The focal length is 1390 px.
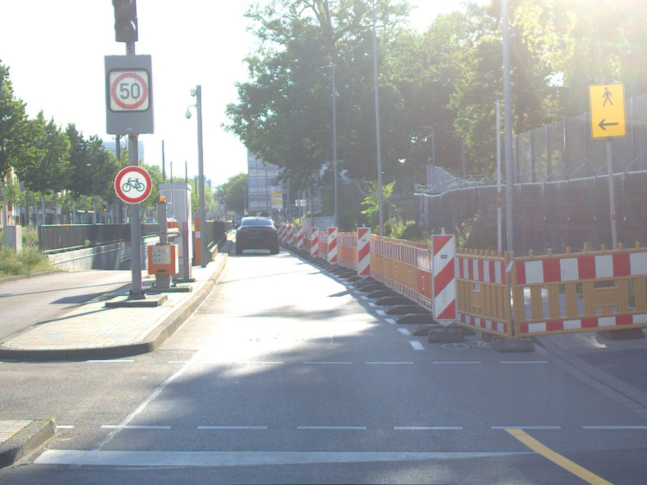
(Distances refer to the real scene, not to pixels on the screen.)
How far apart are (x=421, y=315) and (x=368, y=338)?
2495mm

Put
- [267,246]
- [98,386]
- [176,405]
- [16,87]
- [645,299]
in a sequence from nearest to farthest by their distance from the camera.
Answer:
1. [176,405]
2. [98,386]
3. [645,299]
4. [16,87]
5. [267,246]

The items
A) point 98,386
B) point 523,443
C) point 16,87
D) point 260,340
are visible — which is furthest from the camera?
point 16,87

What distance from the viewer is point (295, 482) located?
26.7 feet

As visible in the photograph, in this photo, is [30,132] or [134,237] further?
[134,237]

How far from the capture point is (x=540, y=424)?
34.7 feet

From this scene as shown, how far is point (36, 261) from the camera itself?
40781 mm

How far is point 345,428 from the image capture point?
33.4 feet

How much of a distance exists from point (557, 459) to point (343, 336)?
9048 millimetres

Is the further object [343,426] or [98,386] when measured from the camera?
[98,386]

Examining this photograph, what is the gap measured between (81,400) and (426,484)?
4523 millimetres

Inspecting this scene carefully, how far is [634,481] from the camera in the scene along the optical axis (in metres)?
8.15

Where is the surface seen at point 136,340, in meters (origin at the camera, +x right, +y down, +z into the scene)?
(-2.16, 1.12, 16.07)

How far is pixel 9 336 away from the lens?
18232 millimetres

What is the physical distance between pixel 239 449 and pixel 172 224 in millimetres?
21650

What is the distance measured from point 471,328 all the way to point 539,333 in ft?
5.96

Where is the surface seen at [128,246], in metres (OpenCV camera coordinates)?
(-9.89, 0.18, 70.40)

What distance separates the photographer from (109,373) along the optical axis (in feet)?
45.0

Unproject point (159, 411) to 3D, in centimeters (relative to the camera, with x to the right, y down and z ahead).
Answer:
(-131, 134, 1108)

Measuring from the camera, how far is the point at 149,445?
9403 millimetres

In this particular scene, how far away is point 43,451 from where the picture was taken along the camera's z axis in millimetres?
8806

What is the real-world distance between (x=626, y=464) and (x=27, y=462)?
3730 mm

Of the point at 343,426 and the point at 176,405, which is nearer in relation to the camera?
the point at 343,426
